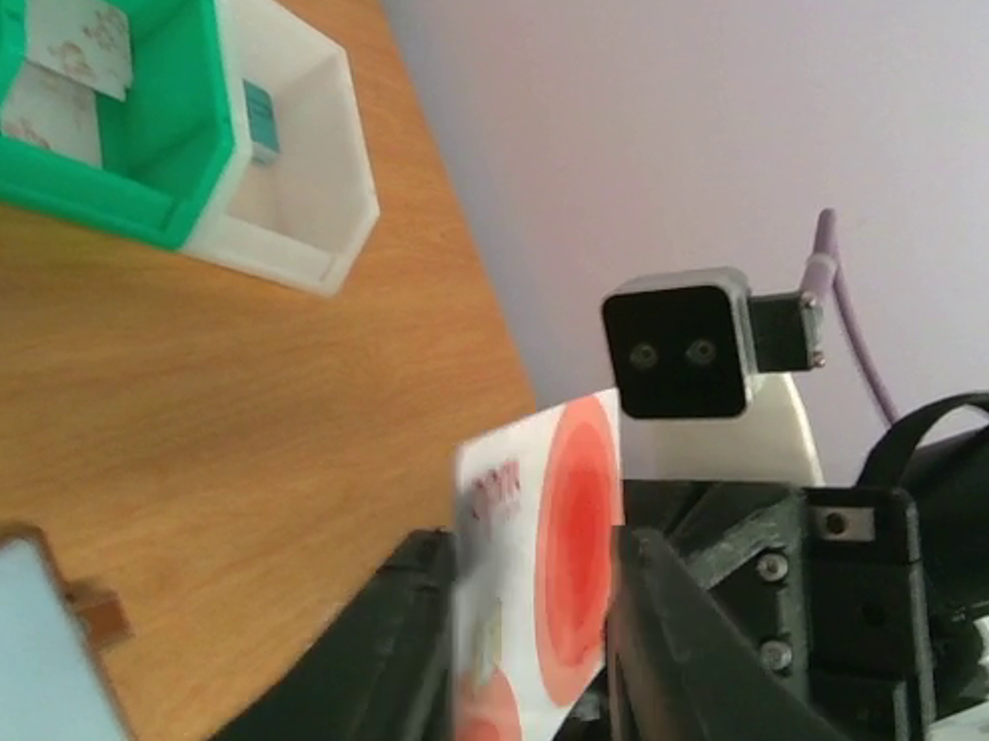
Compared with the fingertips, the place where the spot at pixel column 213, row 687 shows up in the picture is lower.
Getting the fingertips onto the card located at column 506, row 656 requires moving 0.1 inches to the left, 0.6 inches down and 0.0 inches forward.
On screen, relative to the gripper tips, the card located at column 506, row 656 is lower.
